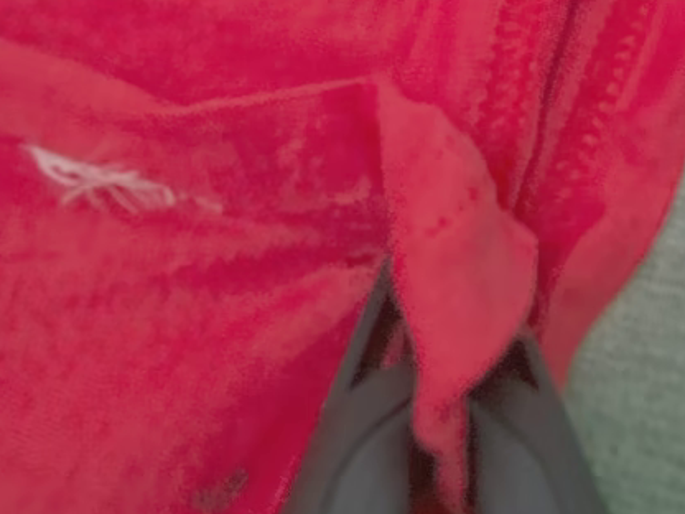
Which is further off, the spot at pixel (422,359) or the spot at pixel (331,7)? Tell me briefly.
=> The spot at pixel (331,7), by depth.
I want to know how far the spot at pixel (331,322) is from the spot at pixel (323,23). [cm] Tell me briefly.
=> I get 3.9 cm.
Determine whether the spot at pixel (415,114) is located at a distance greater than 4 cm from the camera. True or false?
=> true
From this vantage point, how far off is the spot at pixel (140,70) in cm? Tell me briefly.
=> 11.0 cm.
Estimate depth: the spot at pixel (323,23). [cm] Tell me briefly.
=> I'd estimate 10.5 cm.
